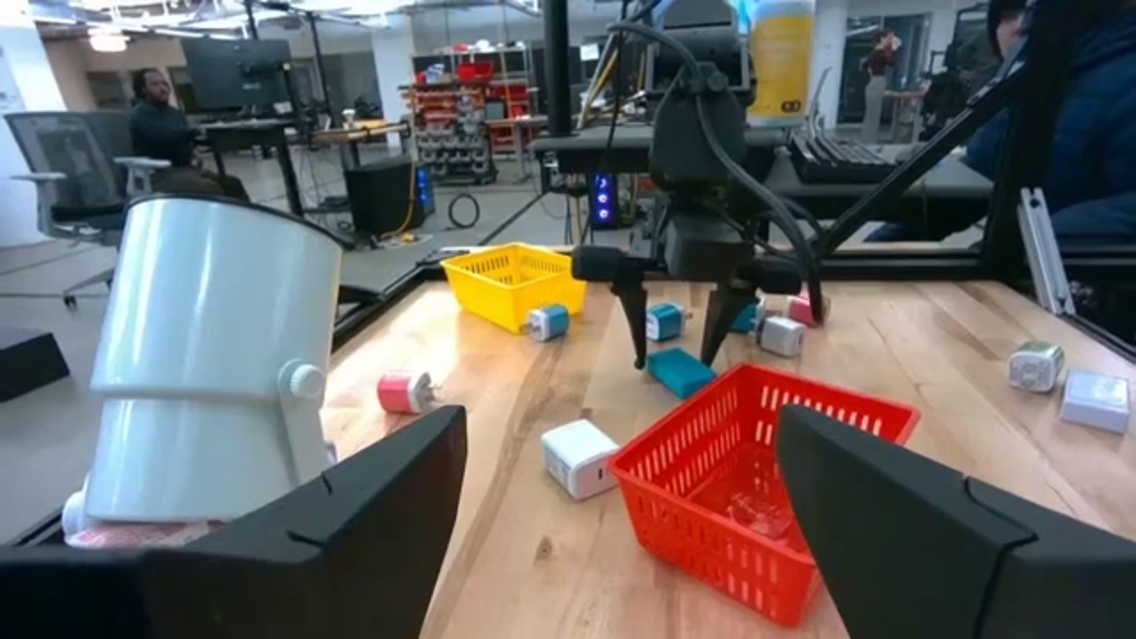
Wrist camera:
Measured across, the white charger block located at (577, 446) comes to 0.05 m.
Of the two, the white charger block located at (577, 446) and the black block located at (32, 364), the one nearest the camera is the white charger block.
